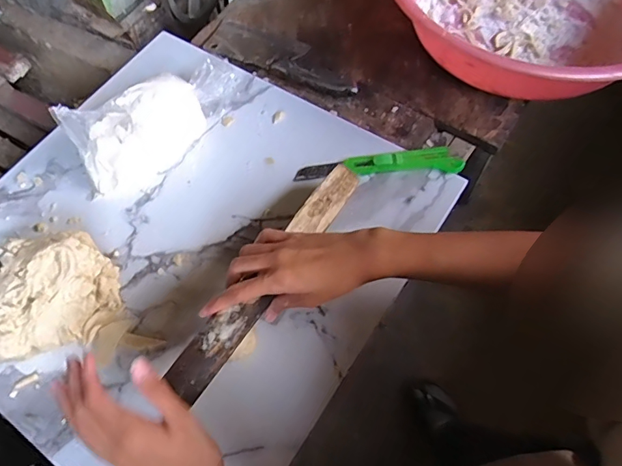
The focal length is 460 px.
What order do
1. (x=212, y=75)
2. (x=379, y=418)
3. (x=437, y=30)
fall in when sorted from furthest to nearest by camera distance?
(x=379, y=418), (x=212, y=75), (x=437, y=30)

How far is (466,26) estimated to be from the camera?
2.213 ft

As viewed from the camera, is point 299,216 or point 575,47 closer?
point 299,216

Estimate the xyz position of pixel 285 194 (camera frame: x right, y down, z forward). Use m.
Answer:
(-0.031, -0.046, 0.552)

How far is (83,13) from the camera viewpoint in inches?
37.73

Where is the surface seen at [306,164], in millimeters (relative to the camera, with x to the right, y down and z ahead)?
(-6, -85, 573)

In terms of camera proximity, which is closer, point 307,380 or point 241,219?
point 307,380

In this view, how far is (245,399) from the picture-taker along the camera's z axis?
45.1 centimetres

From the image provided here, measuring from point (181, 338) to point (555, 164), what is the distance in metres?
1.323

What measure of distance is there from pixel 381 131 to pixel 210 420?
1.319ft

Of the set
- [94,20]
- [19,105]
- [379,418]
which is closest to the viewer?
[94,20]

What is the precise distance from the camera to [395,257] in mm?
389

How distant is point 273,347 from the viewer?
476 millimetres

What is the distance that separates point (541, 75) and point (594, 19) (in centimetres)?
27.3

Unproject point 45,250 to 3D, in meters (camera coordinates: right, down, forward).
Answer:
(-0.266, 0.017, 0.456)

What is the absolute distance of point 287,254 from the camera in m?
0.403

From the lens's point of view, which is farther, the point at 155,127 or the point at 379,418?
the point at 379,418

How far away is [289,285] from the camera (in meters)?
0.396

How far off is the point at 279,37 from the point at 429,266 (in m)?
0.466

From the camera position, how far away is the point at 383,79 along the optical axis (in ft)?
2.114

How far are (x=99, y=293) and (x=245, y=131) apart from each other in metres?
0.267

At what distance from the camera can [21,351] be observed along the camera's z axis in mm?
442

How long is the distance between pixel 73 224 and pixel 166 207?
0.113 metres
